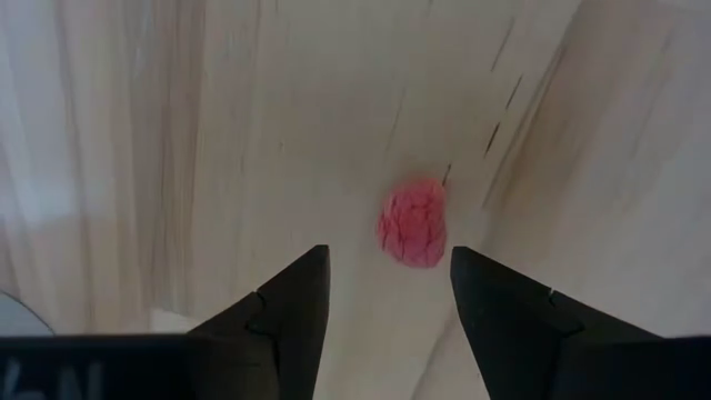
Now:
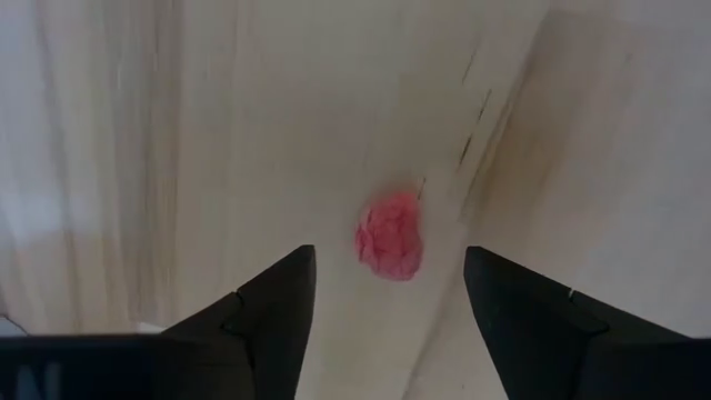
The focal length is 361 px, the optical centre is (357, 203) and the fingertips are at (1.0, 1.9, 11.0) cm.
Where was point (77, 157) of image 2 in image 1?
[92, 141]
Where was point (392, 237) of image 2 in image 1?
[418, 224]
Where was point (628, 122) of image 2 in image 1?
[661, 113]
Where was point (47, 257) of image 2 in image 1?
[59, 240]
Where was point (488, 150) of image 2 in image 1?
[516, 138]
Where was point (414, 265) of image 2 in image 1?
[439, 252]
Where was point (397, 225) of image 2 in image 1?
[424, 211]
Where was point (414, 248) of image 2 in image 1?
[440, 235]
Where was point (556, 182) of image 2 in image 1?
[583, 173]
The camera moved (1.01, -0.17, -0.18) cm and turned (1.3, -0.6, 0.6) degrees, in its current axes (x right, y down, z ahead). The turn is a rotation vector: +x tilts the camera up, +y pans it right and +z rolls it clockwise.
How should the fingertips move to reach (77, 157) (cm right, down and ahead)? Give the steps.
Match in image 1: (92, 141)
Lens distortion: small
Without the rotation = (92, 141) rotated by (-1.3, 0.6, -0.6) degrees = (98, 153)
Parallax in x = 98 - 77 = 21 px
Pixels from centre = 98 - 357 = -259 px
Depth = (focal length × move right - pixels from centre × move ahead) / parallax = (361 × 1.01 - (-259) × (-0.18)) / 21 = (364.61 - 46.62) / 21 = 317.99 / 21 = 15.1 cm
Right of the camera ≈ -11.9 cm
Down from the camera ≈ -2.0 cm
From the fingertips = (right, down, depth) - fingertips = (-11.9, -2.0, 15.1) - (1.0, 1.9, 11.0) = (-12.9, -3.9, 4.1) cm
Between the fingers? no
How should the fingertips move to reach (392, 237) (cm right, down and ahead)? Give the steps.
Match in image 1: (418, 224)
Lens distortion: small
Without the rotation = (418, 224) rotated by (-1.3, 0.6, -0.6) degrees = (422, 232)
Parallax in x = 422 - 392 = 30 px
Pixels from centre = 422 - 357 = 65 px
Depth = (focal length × move right - pixels from centre × move ahead) / parallax = (361 × 1.01 - 65 × (-0.18)) / 30 = (364.61 - (-11.7)) / 30 = 376.31 / 30 = 12.5 cm
Right of the camera = (x - centre x) × depth / focal length = (392 - 357) × 12.5 / 361 = 1.2 cm
Down from the camera = (y - centre y) × depth / focal length = (237 - 203) × 12.5 / 361 = 1.2 cm
From the fingertips = (right, down, depth) - fingertips = (1.2, 1.2, 12.5) - (1.0, 1.9, 11.0) = (0.2, -0.7, 1.5) cm
Between the fingers? no
